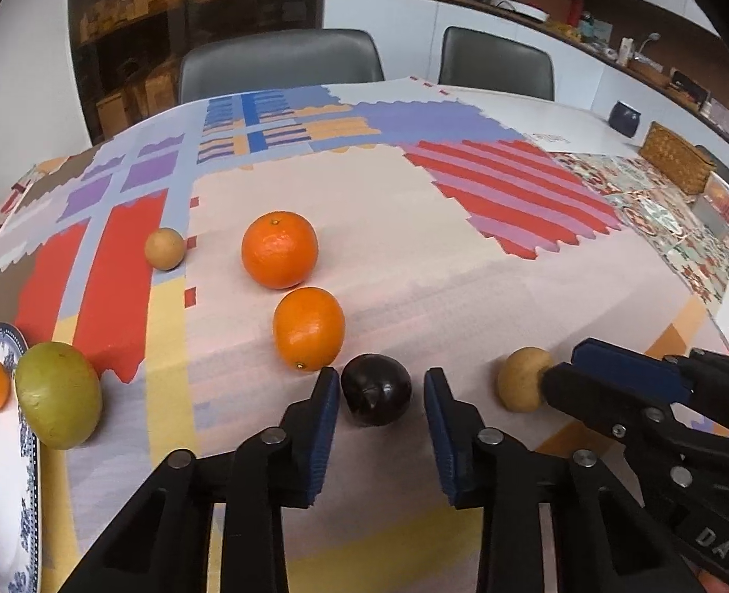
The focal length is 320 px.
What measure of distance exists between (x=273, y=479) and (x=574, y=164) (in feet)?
1.441

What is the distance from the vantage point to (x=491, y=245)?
0.195 meters

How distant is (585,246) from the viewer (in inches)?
8.06

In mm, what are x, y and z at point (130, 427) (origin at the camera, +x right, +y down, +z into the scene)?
(-107, 59, 108)

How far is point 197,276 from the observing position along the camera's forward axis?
16.6cm

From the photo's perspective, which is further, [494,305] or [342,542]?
[494,305]

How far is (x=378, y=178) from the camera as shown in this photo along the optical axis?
0.239 metres

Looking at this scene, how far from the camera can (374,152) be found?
10.66 inches

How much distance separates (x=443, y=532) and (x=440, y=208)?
0.647ft

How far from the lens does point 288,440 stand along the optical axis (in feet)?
0.255

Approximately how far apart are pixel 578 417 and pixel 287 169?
0.258 meters

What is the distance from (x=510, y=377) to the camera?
0.120 metres

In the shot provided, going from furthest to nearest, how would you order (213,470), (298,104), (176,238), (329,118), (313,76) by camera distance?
(313,76) > (298,104) > (329,118) > (176,238) > (213,470)

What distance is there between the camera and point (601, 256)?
0.200 metres

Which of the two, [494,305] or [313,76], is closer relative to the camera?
[494,305]

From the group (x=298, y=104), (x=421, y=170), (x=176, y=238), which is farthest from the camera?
(x=298, y=104)

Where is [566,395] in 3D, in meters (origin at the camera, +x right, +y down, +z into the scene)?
(0.074, 0.037, 0.097)

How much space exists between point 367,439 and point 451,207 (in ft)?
0.555

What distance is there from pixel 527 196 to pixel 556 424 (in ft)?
0.651

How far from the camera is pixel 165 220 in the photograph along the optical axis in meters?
0.200

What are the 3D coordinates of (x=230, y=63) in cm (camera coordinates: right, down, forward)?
(-22.9, -38.3, 39.4)

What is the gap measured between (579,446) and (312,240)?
0.163 m
